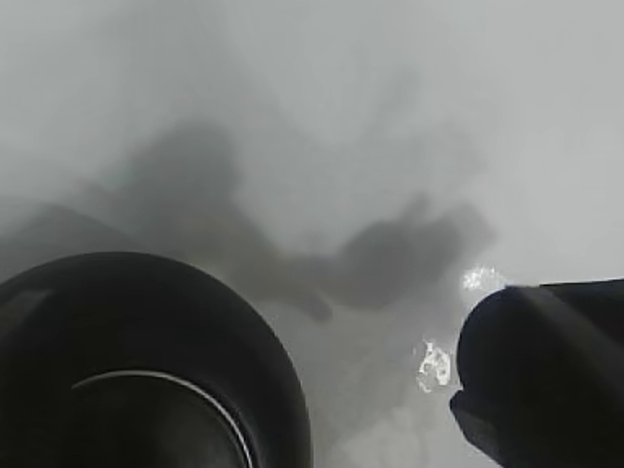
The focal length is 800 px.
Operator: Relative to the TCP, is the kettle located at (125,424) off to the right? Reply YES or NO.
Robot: NO
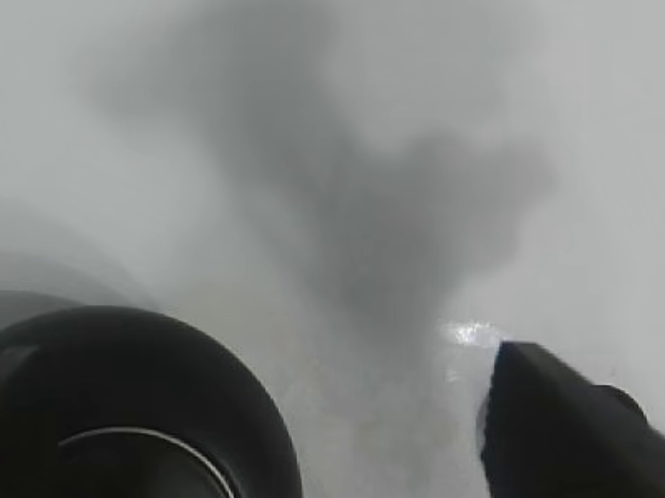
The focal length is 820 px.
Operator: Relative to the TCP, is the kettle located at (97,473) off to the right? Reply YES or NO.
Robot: NO
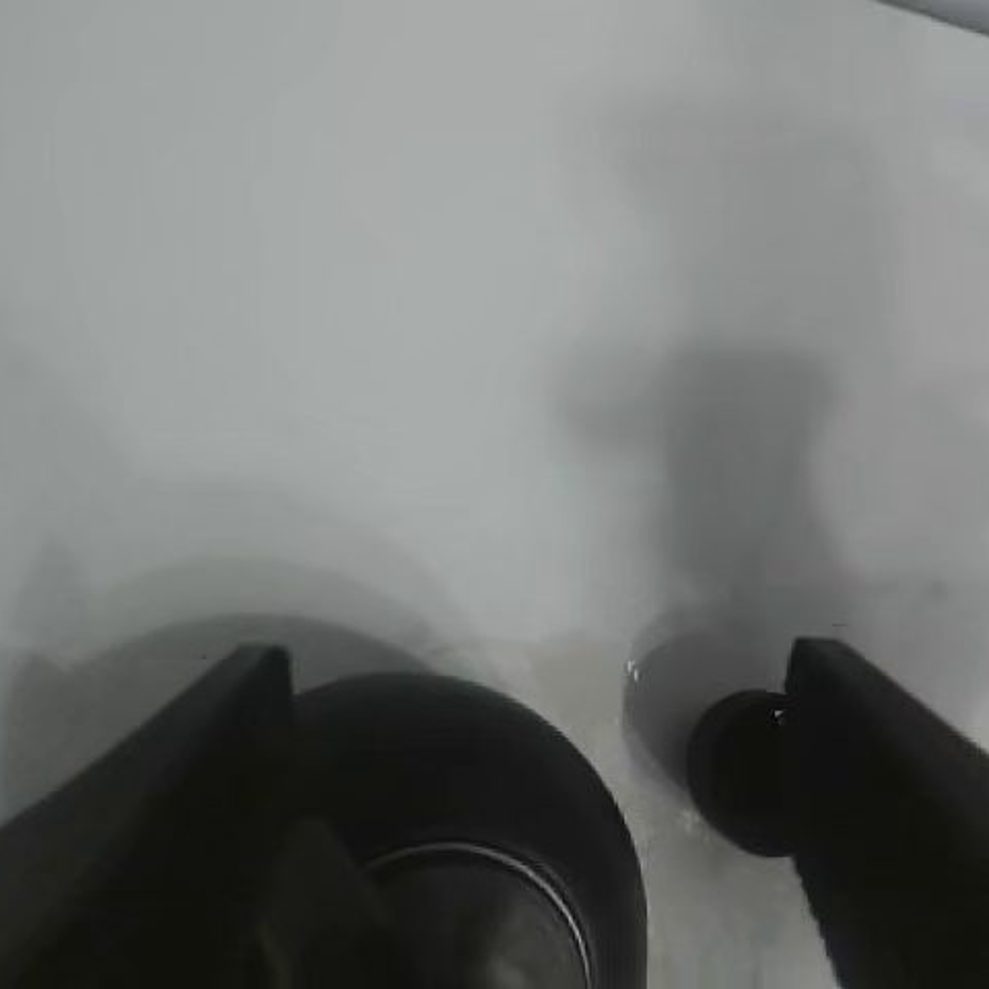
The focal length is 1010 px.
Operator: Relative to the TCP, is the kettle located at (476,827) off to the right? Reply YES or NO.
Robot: NO
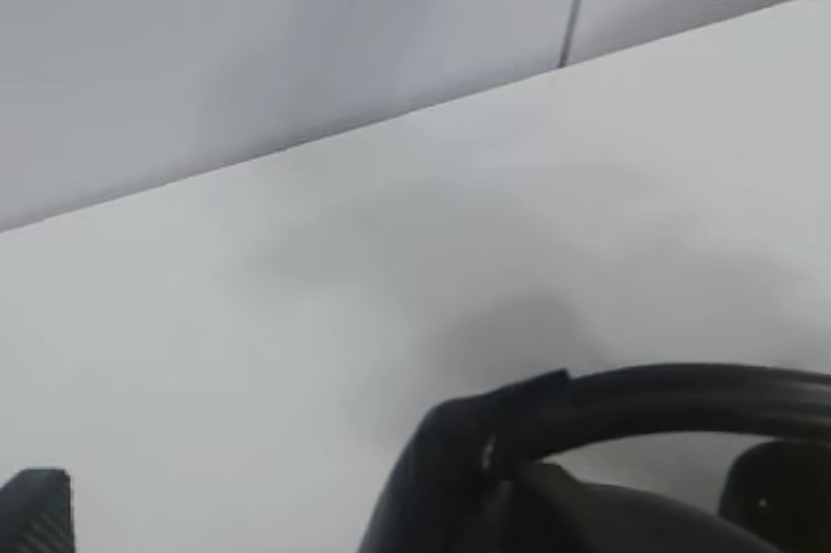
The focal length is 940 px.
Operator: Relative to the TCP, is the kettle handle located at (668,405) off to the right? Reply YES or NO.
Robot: YES
